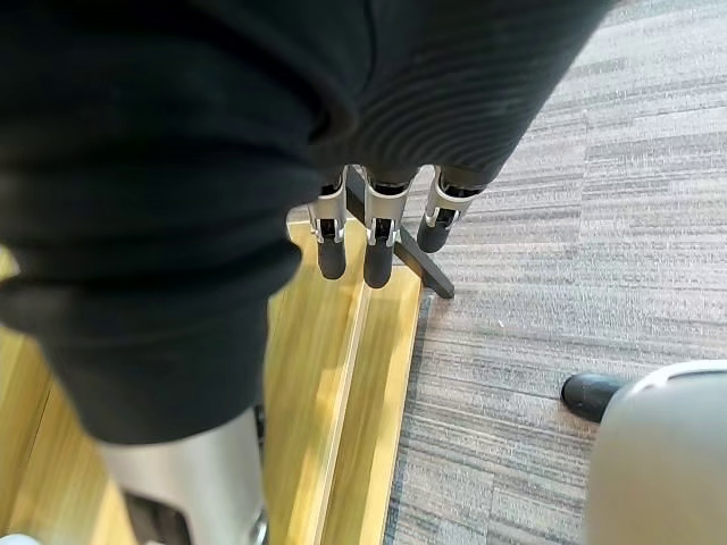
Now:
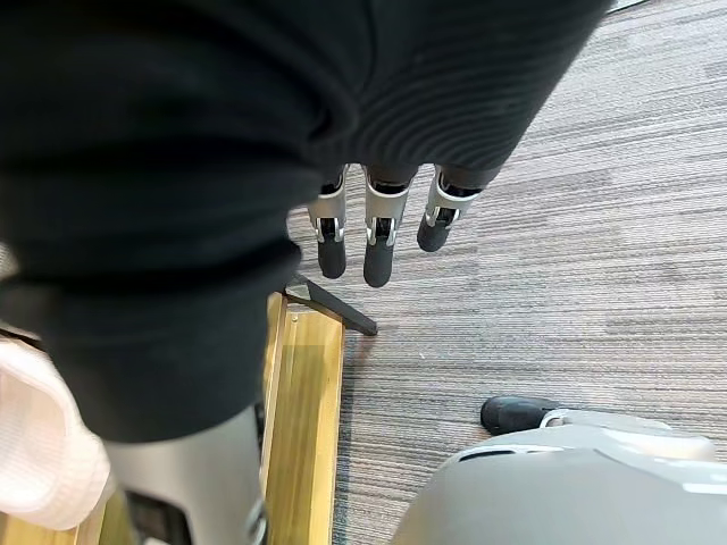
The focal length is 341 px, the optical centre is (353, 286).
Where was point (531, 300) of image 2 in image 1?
[638, 273]
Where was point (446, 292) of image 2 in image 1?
[537, 259]
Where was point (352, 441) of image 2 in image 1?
[417, 400]
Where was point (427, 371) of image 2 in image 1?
[505, 340]
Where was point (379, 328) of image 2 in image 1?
[456, 292]
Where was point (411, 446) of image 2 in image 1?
[479, 413]
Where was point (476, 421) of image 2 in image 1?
[556, 397]
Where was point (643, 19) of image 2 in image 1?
out of view
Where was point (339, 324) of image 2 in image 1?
[419, 280]
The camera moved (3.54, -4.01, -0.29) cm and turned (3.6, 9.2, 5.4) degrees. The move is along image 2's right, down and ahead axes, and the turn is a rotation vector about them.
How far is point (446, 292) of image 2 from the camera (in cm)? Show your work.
Match in image 1: (537, 259)
Lens distortion: small
Corrected for the turn = (537, 259) rotated by (-3.6, -9.2, -5.4) degrees = (469, 268)
Parallax in y = 268 − 292 = -24 px
Pixels from centre = 268 − 286 = -18 px
Depth = (focal length × move down − pixels from centre × move ahead) ÷ parallax = (341 × (-4.01) − (-18) × (-0.29)) ÷ (-24) = (-1367.41 − 5.22) ÷ (-24) = -1372.63 ÷ (-24) = 57.2 cm
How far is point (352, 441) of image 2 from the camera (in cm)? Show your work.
Match in image 1: (417, 400)
Lens distortion: small
Corrected for the turn = (417, 400) rotated by (-3.6, -9.2, -5.4) degrees = (374, 418)
Parallax in y = 418 − 441 = -23 px
Pixels from centre = 418 − 286 = 132 px
Depth = (focal length × move down − pixels from centre × move ahead) ÷ parallax = (341 × (-4.01) − 132 × (-0.29)) ÷ (-23) = (-1367.41 − (-38.28)) ÷ (-23) = -1329.13 ÷ (-23) = 57.8 cm
